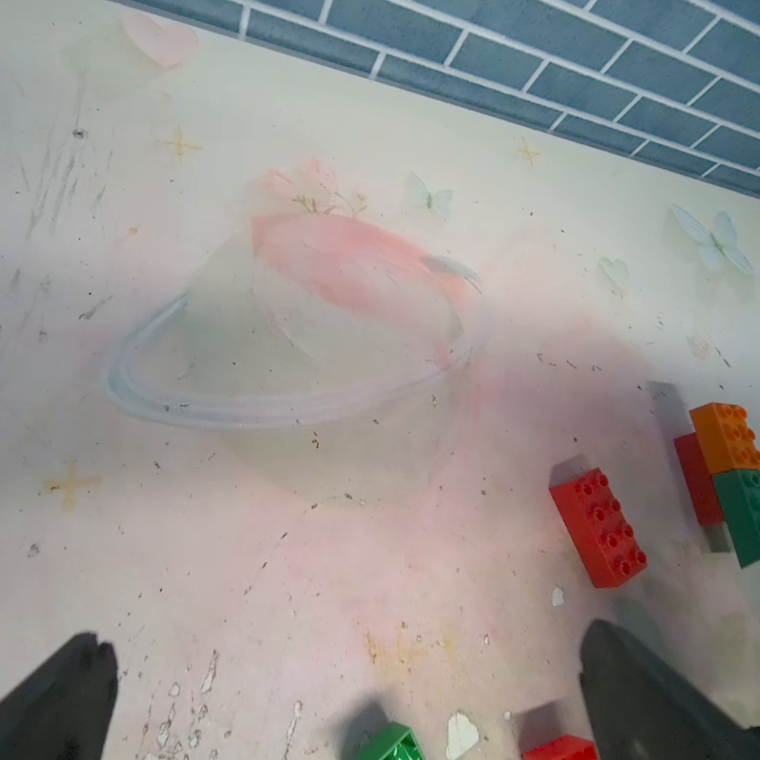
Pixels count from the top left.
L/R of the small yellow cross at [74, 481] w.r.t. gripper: left
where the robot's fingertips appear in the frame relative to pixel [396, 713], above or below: above
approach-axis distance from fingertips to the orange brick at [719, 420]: 245 mm
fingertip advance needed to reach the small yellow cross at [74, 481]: 124 mm
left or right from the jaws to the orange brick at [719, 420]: right
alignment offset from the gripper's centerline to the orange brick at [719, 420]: right by 277 mm, down by 119 mm
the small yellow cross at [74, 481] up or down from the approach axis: down
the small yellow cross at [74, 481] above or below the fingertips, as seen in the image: above
